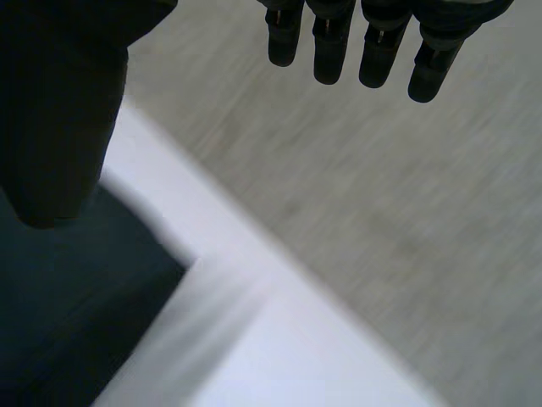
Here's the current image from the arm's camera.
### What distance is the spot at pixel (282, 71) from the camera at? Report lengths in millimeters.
It's about 553 millimeters away.

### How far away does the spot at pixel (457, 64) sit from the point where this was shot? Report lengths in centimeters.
Around 45.9 centimeters.

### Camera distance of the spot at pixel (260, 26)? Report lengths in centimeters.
Maybe 55.9 centimeters.

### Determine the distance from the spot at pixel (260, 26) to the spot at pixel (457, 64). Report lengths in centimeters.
I get 31.1 centimeters.

